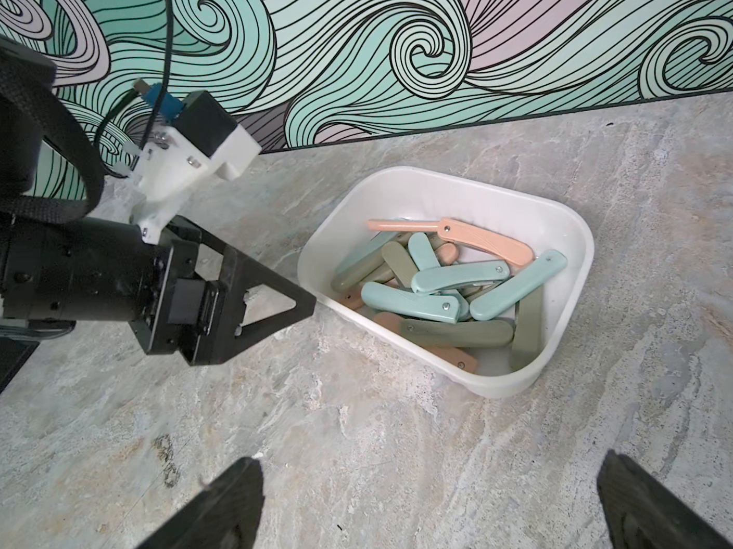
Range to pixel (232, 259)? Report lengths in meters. Depth: 0.255 meters.
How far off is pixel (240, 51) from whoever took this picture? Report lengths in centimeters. Looks like 55.2 centimeters.
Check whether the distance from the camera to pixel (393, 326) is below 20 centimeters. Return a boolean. false
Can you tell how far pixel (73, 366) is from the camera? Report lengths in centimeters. I'd say 47.0 centimeters.
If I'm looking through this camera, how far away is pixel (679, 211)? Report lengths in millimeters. I'd say 291 millimeters.
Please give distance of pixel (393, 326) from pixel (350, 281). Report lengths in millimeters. I'd say 80 millimeters.
